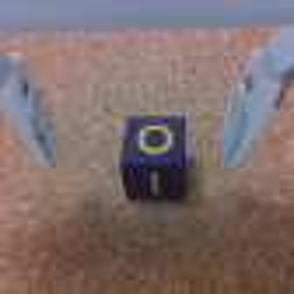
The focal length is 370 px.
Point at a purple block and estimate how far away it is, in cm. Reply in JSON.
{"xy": [155, 159], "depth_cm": 18.5}
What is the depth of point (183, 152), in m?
0.188
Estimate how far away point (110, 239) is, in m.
0.199
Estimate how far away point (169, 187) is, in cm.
19.9
